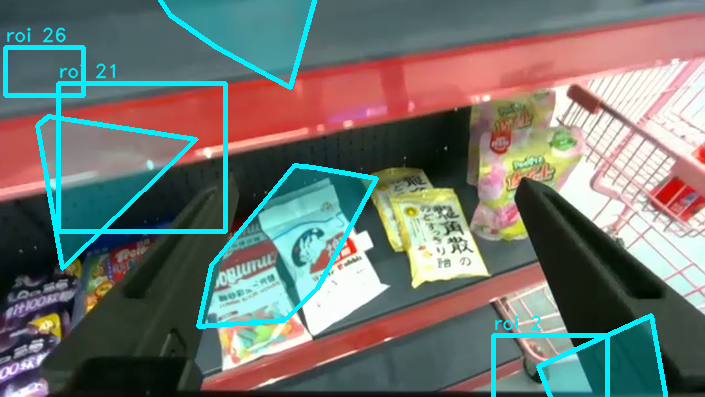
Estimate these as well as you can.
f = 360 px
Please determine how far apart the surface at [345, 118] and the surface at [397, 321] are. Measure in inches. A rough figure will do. 16 in
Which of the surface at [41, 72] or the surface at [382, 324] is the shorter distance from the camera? the surface at [41, 72]
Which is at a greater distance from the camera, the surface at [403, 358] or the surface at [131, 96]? the surface at [403, 358]
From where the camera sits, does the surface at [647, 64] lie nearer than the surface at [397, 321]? yep
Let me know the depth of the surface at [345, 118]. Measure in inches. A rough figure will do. 9 in
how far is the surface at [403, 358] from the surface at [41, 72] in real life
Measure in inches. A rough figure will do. 34 in
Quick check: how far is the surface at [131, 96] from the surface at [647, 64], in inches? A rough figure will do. 15 in
